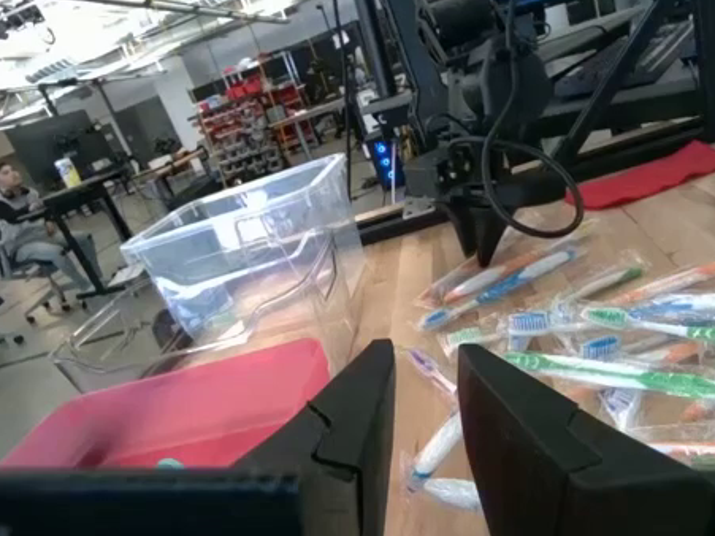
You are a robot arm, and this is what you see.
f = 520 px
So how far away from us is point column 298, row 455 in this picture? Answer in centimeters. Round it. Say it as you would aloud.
six centimetres

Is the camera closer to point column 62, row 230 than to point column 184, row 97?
yep

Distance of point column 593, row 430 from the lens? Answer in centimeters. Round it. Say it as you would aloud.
seven centimetres

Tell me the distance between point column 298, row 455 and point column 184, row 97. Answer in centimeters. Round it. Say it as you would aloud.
five hundred eight centimetres

